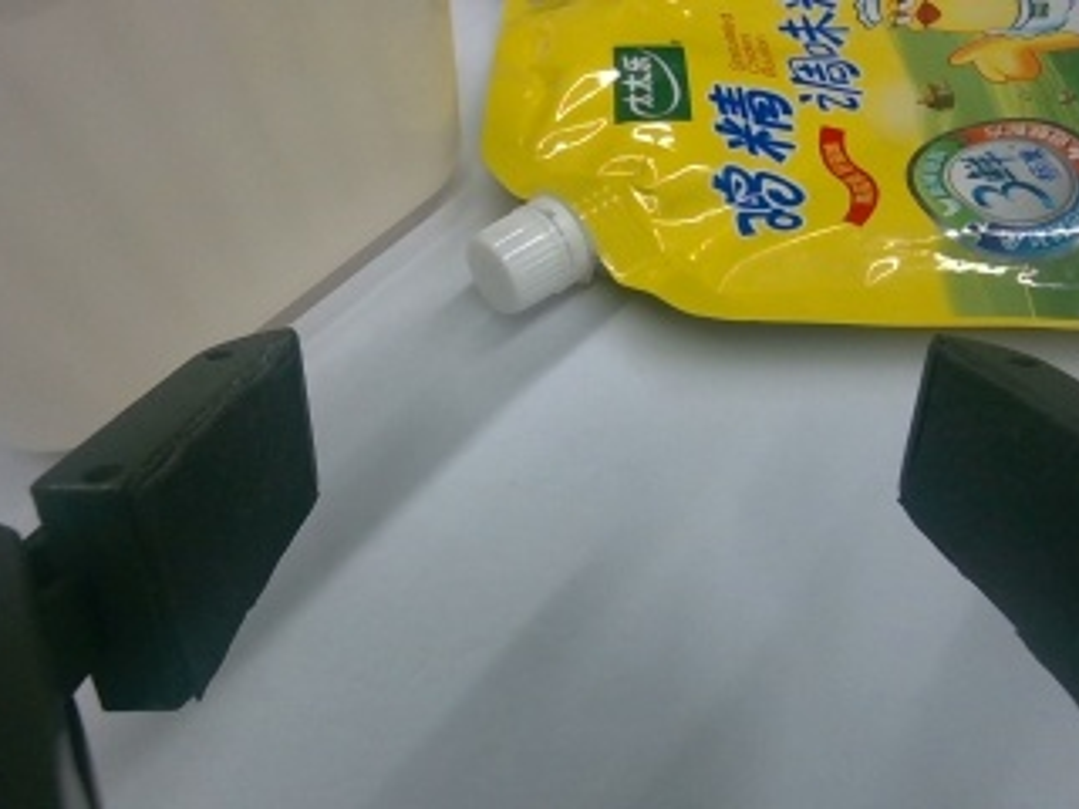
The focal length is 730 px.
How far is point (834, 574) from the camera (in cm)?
13.4
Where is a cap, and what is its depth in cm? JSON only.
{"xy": [527, 257], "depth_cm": 15.6}
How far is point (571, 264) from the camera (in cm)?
16.2
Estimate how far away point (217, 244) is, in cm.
14.3
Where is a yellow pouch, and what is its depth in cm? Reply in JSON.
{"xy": [895, 153], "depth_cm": 17.5}
